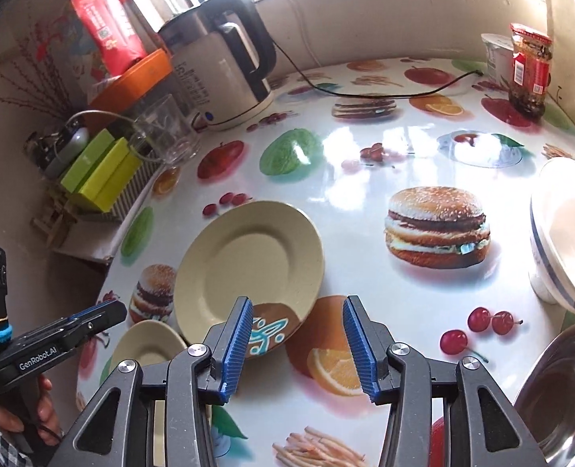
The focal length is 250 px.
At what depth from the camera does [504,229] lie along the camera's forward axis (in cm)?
14.5

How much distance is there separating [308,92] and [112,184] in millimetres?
422

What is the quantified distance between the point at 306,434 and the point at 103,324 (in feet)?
0.562

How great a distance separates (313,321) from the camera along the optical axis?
174 mm

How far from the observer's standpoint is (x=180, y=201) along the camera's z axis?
333 mm

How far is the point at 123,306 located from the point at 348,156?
0.869 ft

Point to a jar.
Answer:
(530, 72)

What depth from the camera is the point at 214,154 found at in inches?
14.54

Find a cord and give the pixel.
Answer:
(396, 96)

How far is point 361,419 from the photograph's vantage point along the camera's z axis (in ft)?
0.397

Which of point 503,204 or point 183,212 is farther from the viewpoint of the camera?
point 183,212

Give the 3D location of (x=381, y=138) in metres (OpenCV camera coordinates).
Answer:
(0.108, -0.110, 0.252)

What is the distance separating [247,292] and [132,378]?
144mm

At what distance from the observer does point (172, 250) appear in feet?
0.921

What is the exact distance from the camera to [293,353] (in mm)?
165

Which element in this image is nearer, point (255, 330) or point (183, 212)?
point (255, 330)

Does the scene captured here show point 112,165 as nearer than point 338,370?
No

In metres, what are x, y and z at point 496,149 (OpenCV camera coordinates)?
(0.229, -0.095, 0.185)

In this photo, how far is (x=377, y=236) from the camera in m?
0.191
